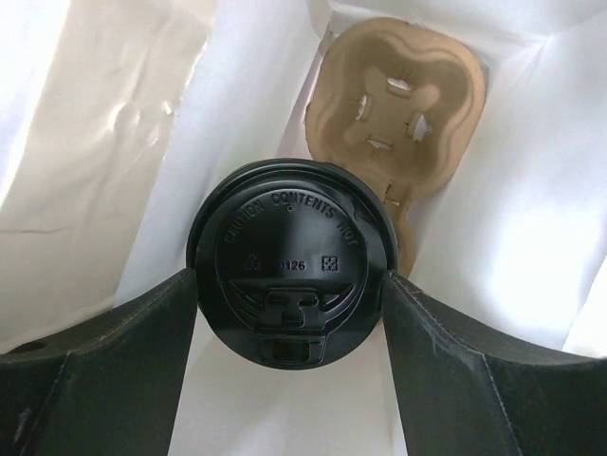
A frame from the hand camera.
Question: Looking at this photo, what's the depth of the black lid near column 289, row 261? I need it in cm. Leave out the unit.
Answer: 14.5

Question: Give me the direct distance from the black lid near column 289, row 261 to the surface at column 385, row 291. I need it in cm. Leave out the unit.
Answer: 3.8

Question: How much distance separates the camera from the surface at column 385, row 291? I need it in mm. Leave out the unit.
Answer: 140

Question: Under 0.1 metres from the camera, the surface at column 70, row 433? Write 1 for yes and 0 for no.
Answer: 1

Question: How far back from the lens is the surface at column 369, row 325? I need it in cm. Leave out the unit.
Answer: 14.3

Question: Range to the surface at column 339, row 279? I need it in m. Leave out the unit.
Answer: 0.143

